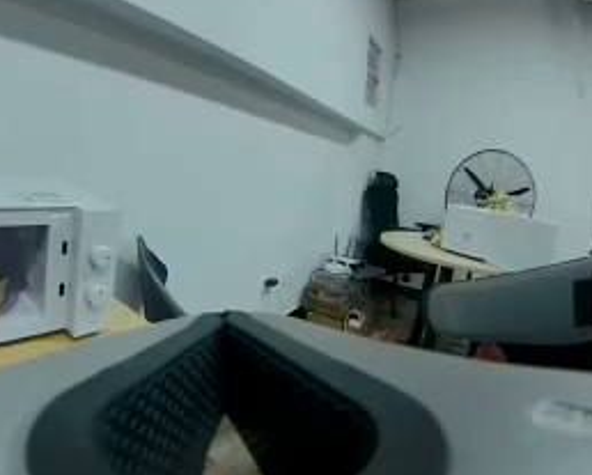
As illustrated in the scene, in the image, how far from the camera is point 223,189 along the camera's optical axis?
1528 millimetres

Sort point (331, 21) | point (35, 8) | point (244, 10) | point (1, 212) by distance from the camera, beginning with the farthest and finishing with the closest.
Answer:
1. point (331, 21)
2. point (244, 10)
3. point (35, 8)
4. point (1, 212)

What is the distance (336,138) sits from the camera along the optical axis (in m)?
2.603

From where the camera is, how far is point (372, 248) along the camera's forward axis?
321.2cm

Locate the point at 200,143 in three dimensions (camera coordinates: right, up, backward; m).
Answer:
(-0.378, 0.375, -1.320)

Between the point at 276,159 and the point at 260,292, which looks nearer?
the point at 276,159

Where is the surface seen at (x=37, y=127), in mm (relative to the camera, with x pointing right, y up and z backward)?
(-687, 271, -723)

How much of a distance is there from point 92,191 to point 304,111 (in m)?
1.471

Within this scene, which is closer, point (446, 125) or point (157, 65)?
point (157, 65)

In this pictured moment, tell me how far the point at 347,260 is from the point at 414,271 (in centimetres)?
71.9

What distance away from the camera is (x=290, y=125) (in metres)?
1.943

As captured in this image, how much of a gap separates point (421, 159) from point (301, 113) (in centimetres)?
174.3

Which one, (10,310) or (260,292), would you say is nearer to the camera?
(10,310)

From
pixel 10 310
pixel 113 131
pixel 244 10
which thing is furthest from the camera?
pixel 244 10

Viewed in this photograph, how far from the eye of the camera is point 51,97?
0.730 metres

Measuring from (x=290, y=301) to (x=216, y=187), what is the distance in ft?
4.008

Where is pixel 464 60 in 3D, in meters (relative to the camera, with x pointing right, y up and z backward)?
(1.705, 1.591, -3.018)

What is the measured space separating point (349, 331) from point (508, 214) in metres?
1.227

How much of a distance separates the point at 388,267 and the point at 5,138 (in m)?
3.040

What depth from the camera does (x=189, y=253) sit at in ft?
4.665

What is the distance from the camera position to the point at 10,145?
0.670 m

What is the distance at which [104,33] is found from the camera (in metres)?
0.807

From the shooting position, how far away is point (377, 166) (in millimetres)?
3445
